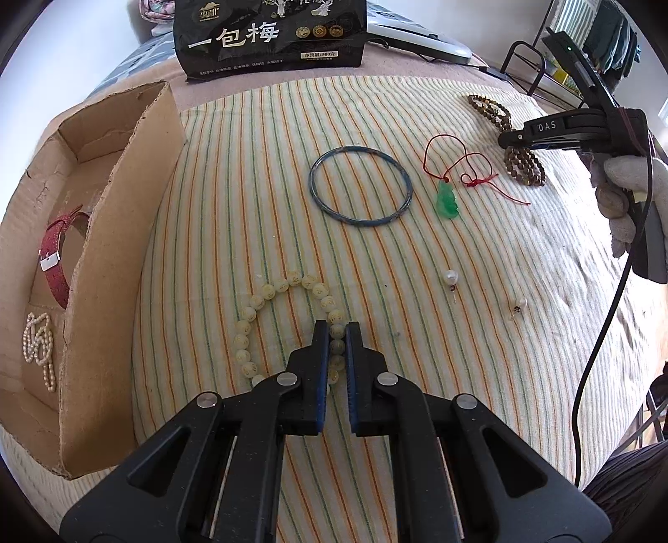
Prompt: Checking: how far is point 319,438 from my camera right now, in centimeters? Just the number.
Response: 10.4

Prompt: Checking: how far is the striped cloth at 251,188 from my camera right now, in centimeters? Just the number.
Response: 15.9

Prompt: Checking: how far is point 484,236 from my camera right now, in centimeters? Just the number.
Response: 15.8

